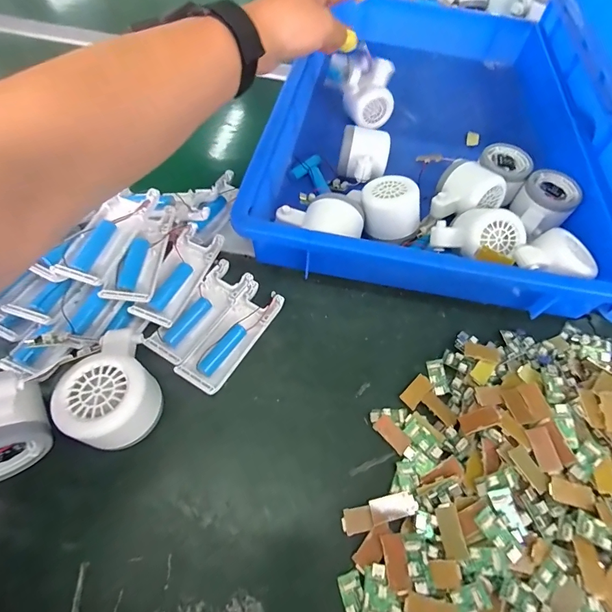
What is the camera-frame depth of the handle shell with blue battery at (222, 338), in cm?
33.0
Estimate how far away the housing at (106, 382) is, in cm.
27.4
